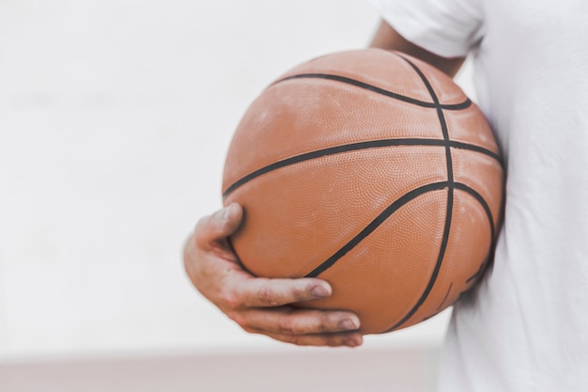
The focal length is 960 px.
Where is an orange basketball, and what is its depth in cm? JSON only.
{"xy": [366, 184], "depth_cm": 79.2}
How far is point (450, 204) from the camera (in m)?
0.800
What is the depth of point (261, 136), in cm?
83.9
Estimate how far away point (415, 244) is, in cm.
79.3
